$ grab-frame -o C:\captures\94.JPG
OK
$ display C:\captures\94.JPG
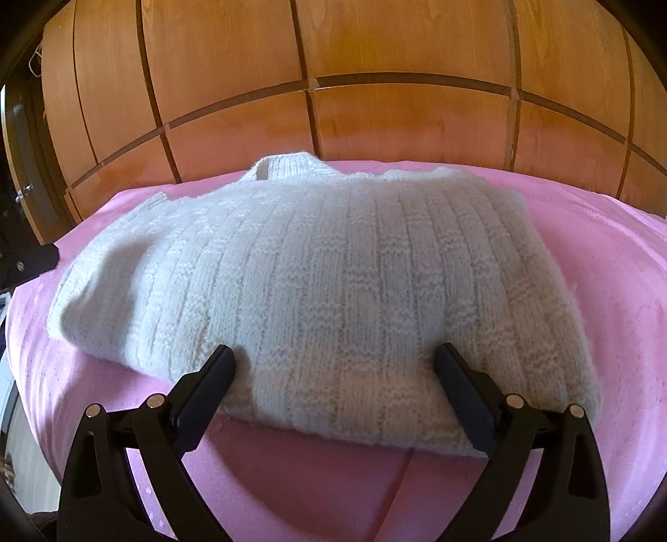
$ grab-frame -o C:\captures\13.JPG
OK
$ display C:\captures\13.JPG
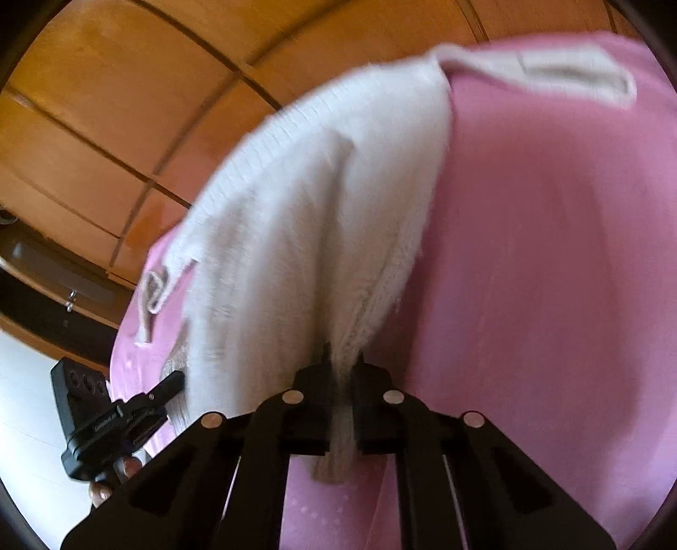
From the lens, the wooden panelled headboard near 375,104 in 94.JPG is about 39.0 centimeters away.
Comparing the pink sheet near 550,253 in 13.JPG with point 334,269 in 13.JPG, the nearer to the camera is the pink sheet near 550,253 in 13.JPG.
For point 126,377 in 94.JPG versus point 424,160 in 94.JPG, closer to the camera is point 126,377 in 94.JPG.
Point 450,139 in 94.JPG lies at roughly 39.8 centimeters from the camera.
